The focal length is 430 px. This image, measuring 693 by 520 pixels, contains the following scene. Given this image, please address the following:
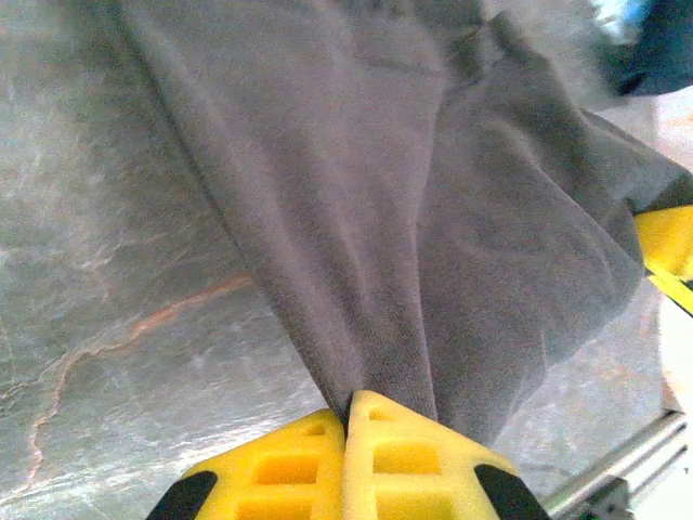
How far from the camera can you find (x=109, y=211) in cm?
16.0

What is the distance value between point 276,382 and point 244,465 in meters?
0.140

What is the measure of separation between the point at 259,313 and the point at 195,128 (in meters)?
0.084

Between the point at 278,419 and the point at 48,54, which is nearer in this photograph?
the point at 48,54

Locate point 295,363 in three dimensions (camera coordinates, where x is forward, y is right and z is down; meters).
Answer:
(0.207, -0.022, 0.050)

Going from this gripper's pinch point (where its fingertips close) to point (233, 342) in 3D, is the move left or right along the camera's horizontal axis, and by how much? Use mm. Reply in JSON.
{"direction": "left", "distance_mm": 49}

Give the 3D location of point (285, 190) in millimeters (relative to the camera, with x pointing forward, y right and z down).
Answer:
(178, -23, -30)

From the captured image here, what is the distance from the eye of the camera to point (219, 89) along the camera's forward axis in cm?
17.5

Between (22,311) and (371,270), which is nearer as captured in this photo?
(22,311)

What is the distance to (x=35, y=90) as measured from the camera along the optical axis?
146mm

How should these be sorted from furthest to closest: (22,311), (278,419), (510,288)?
1. (510,288)
2. (278,419)
3. (22,311)

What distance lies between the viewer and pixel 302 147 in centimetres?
19.0

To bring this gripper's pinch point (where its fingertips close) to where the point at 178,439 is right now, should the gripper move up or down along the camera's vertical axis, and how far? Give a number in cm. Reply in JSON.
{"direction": "down", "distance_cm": 3.9}

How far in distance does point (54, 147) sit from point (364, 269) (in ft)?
0.416

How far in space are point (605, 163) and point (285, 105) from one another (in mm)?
218

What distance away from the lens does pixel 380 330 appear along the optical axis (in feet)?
0.572

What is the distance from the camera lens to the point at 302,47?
200 mm

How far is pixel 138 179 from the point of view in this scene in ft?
0.543

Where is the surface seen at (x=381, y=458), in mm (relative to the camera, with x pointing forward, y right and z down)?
(70, 7, 33)

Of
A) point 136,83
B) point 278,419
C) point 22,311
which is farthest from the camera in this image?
point 278,419

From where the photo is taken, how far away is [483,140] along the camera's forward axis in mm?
267

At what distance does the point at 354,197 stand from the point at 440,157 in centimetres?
8.0

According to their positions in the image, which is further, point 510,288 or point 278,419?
point 510,288

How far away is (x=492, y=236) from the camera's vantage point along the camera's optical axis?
249 millimetres

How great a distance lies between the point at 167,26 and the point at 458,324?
18.8cm

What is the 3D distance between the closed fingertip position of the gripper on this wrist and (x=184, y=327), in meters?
0.106

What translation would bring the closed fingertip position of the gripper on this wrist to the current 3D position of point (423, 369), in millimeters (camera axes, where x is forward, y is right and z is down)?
(78, 32, 9)
